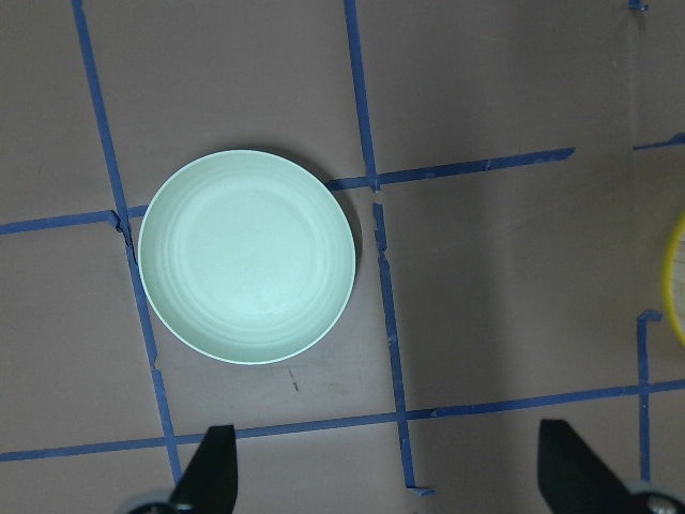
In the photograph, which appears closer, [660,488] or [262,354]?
[262,354]

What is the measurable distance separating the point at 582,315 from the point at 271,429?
0.331 meters

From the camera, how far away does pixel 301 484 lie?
52.3 centimetres

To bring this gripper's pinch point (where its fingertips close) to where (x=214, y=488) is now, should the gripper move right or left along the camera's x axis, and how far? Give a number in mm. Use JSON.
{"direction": "left", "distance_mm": 46}

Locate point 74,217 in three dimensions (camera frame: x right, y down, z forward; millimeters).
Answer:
(-260, -39, 476)

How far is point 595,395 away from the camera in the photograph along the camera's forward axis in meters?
0.495

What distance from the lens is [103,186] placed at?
0.470 meters

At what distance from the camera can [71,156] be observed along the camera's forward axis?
1.529 ft

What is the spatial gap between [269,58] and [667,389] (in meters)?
0.499

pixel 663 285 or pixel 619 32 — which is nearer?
pixel 619 32

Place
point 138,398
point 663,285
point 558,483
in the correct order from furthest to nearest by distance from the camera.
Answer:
point 138,398
point 663,285
point 558,483

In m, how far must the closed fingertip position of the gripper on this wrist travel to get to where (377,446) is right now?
0.378

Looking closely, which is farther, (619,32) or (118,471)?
(118,471)

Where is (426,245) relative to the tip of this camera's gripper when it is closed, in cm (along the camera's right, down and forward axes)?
(6.5, -7.0, 31.3)

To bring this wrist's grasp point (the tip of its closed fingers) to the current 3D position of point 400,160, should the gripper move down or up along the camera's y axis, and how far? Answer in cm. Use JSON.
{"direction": "up", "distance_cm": 14.9}

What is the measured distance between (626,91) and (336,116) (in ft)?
0.855

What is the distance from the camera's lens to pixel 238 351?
1.564 feet

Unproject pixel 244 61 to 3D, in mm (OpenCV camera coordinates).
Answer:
(-91, -178, 447)

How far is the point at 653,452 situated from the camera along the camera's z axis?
50.5 centimetres

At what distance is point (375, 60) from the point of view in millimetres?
444

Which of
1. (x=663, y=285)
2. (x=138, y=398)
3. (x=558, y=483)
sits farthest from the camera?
(x=138, y=398)

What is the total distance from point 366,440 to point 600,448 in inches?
9.42

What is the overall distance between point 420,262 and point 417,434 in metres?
0.179

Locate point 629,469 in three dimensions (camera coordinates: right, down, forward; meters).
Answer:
(0.293, 0.217, 0.509)

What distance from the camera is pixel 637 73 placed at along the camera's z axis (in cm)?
44.0

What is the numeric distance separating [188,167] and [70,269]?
0.168 metres

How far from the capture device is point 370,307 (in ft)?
1.593
